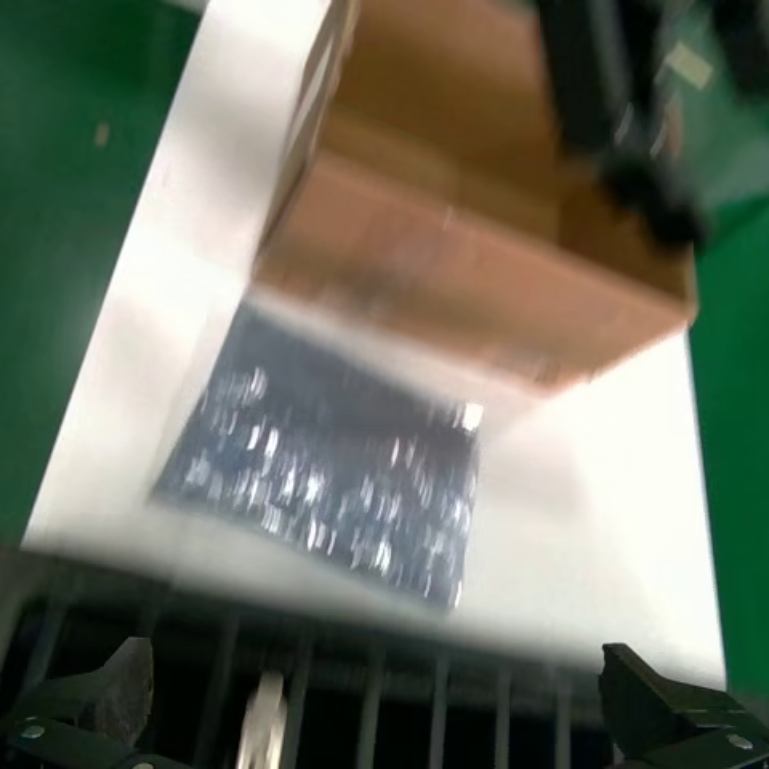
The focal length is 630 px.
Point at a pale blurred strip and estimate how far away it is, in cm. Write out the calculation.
Pixel: (253, 723)
Opposite edges: (243, 717), (287, 723)
Size in pixels = sqrt((287 - 243)^2 + (723 - 717)^2) = 44 px
True size ≈ 2.1 cm
Distance from the camera = focal length * true size / size in pixels = 630 * 2.1 / 44 = 30.1 cm
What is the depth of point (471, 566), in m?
0.507
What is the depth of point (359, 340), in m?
0.541
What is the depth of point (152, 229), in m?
0.500
